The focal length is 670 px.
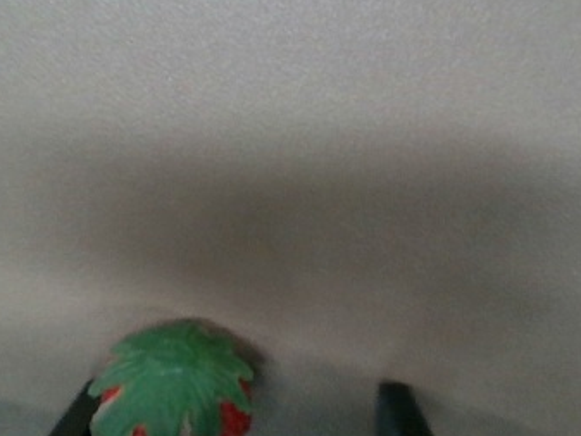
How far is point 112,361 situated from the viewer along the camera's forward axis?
140 mm

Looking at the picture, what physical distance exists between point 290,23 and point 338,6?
0.010 meters

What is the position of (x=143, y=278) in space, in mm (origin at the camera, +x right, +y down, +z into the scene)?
(-32, 13, 146)

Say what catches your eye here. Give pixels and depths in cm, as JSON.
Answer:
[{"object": "strawberry", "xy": [174, 426], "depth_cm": 12.8}]

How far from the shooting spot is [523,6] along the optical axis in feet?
0.425

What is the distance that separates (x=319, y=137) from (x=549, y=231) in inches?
2.06

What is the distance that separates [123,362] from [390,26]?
8.6 centimetres

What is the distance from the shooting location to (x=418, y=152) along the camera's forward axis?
13.8 centimetres

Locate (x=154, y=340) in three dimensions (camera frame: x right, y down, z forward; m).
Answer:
(-0.028, 0.025, 0.141)

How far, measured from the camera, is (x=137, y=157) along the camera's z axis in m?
0.140

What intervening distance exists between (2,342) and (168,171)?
55 mm

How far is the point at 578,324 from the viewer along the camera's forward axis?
0.146 metres

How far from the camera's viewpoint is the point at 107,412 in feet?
0.430

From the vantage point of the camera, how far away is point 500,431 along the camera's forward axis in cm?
15.4

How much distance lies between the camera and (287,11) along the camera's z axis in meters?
0.131
